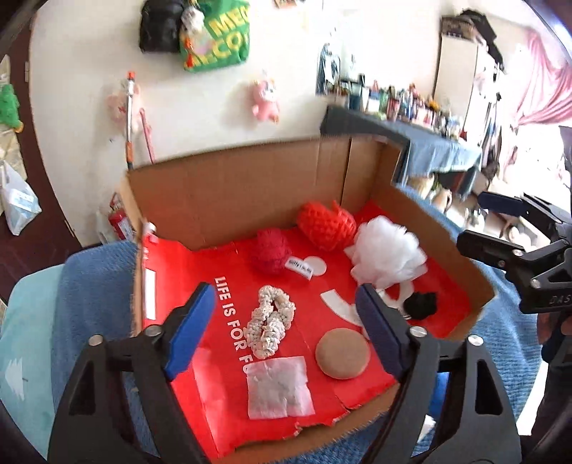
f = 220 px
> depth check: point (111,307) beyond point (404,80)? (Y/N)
N
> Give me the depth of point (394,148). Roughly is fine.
Looks like 282 millimeters.
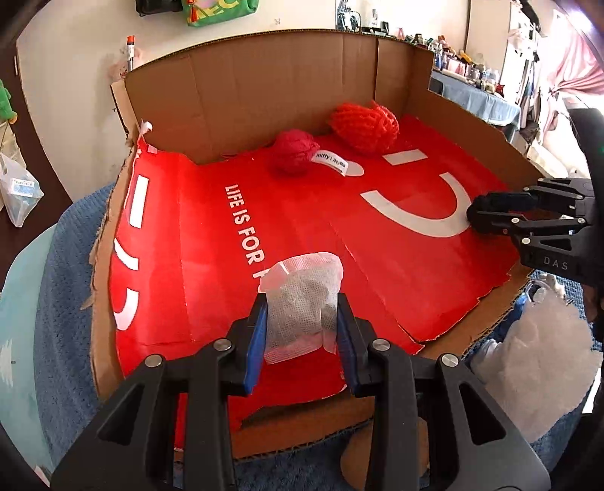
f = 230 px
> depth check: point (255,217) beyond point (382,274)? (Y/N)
Y
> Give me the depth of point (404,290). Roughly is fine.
Looks like 141 millimeters.
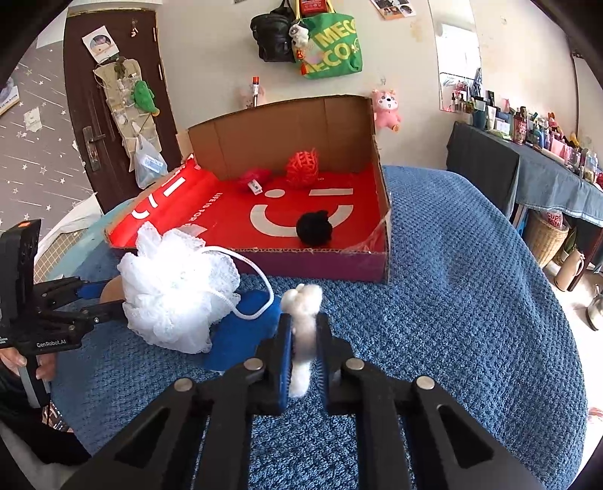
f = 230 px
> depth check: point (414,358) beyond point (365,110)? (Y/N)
N
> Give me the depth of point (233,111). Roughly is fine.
Looks like 1185 millimeters.
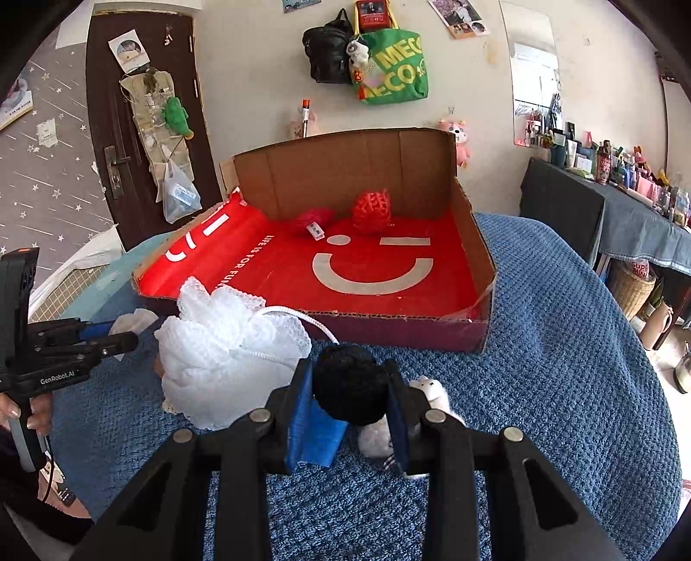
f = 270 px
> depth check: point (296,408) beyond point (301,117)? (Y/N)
N
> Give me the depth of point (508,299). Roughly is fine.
Looks like 219 millimeters.
